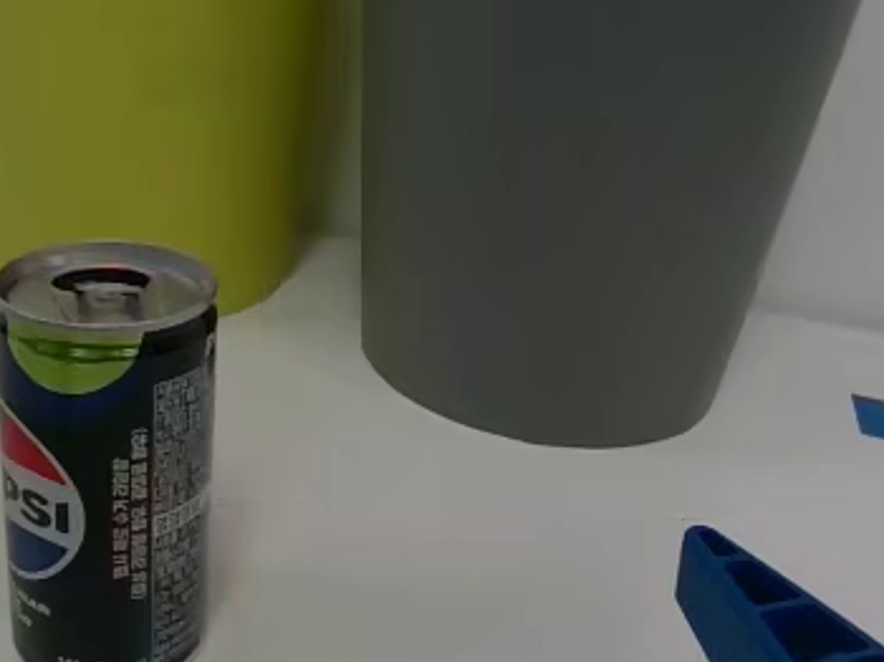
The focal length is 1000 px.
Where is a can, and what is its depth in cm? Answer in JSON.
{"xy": [104, 387], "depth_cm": 21.6}
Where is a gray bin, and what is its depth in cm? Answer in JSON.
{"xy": [592, 84], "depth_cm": 31.9}
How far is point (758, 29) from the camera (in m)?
0.308
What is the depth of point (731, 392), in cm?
43.3
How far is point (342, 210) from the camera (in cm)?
58.3
